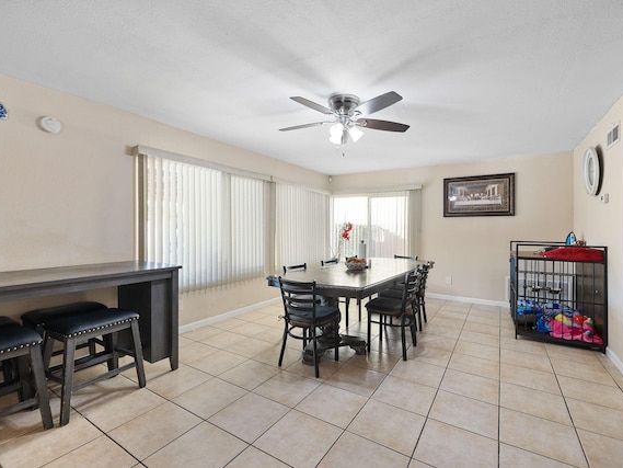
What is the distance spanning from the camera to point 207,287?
3795 mm

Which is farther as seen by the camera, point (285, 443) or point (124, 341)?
point (124, 341)

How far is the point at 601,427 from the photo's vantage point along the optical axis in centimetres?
177

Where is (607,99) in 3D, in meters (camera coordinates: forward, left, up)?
(2.48, -2.59, 1.18)

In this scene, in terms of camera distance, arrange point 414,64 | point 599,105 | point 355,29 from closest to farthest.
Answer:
point 355,29, point 414,64, point 599,105

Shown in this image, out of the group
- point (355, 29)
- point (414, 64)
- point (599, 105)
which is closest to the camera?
point (355, 29)

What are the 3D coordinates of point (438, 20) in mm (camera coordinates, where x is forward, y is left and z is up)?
(1585, -696, 1165)

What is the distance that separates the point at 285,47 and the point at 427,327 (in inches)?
134

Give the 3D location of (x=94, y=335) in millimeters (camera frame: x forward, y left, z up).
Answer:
(2134, 1514, -714)

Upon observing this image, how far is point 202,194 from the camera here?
3703 millimetres

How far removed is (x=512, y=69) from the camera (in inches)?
80.9

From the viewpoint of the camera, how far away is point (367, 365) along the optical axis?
270cm

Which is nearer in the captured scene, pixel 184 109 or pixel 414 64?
pixel 414 64

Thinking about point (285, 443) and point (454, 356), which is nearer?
point (285, 443)

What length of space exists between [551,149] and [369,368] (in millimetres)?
3994

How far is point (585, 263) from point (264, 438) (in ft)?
12.3

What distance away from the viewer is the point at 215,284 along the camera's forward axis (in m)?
3.88

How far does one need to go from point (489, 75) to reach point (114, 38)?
2540 mm

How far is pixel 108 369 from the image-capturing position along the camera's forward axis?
2644mm

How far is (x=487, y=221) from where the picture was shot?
4.67m

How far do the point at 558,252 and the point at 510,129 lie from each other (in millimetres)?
1462

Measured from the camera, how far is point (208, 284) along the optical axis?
12.5ft

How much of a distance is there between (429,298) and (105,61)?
5.18 metres
